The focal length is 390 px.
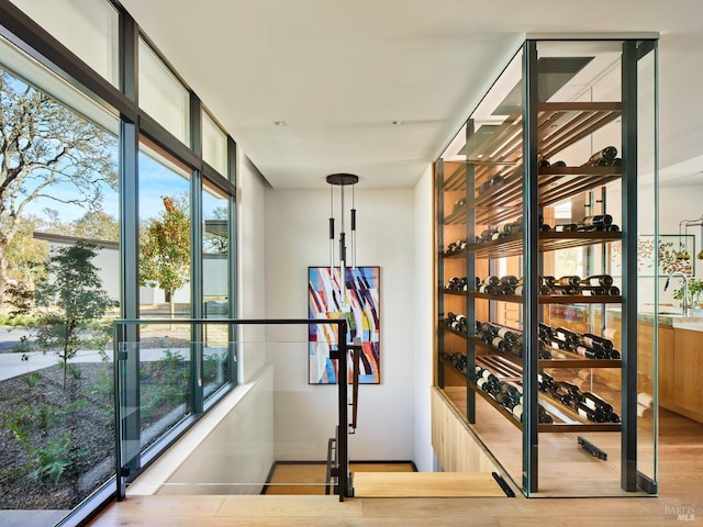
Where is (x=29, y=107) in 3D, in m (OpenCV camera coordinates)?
(-1.19, -0.58, 1.46)

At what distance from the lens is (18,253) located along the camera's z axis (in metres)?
1.41

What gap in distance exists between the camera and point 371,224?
5.10 metres

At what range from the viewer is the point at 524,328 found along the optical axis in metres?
1.90

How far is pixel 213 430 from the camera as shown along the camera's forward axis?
2477 mm

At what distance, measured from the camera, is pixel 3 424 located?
4.33 feet

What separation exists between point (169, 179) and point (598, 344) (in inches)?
109

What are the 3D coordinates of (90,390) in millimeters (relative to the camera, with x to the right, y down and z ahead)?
(-1211, 589, 1830)

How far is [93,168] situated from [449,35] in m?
1.77

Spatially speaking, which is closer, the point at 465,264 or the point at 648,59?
the point at 648,59

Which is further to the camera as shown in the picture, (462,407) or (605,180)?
(462,407)

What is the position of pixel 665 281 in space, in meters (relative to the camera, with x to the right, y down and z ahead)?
(3.72, 0.22, 4.68)

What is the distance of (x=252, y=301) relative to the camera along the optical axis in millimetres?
4387

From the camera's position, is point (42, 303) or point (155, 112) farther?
point (155, 112)

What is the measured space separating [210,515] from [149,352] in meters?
0.88

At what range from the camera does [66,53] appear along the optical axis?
1.60 meters

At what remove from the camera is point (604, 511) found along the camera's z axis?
1.77m

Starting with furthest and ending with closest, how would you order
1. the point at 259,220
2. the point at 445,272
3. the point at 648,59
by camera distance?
the point at 259,220 → the point at 445,272 → the point at 648,59

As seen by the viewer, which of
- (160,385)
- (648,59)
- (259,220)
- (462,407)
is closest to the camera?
(648,59)

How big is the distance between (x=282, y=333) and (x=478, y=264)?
5.04 ft

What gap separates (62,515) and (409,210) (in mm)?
4331

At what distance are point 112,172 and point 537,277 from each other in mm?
2177

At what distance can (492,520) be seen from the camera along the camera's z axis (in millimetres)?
1724
